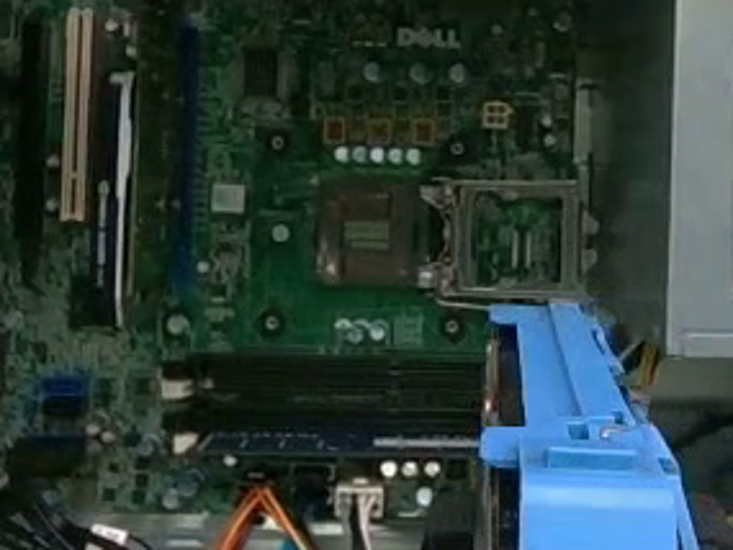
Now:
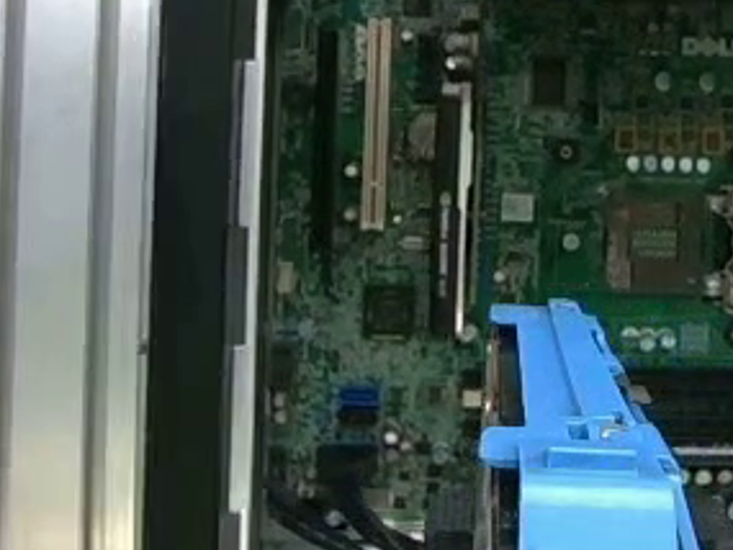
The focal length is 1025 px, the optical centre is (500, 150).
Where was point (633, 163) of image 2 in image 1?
[342, 154]
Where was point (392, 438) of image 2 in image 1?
[94, 429]
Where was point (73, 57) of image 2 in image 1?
out of view
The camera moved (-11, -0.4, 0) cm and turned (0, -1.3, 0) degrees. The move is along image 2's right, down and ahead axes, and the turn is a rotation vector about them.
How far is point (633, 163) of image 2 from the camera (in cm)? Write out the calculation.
In image 1: (342, 154)
Lens distortion: small
With the camera's turn undone = (342, 154) rotated by (0, 1.3, 0) degrees = (366, 154)
Disparity in x = 366 - 633 = -267 px
Pixels from centre = 366 - 500 = -134 px
Depth = (focal length * move right - pixels from centre * move ahead) / disparity = (1025 * (-11) - (-134) * 0) / (-267) = (-11275 - 0) / (-267) = -11275 / (-267) = 42.2 cm
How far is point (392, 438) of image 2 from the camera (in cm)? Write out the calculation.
In image 1: (94, 429)
Lens distortion: small
With the camera's turn undone = (94, 429) rotated by (0, 1.3, 0) degrees = (121, 427)
Disparity in x = 121 - 392 = -271 px
Pixels from centre = 121 - 500 = -379 px
Depth = (focal length * move right - pixels from centre * move ahead) / disparity = (1025 * (-11) - (-379) * 0) / (-271) = (-11275 - 0) / (-271) = -11275 / (-271) = 41.6 cm
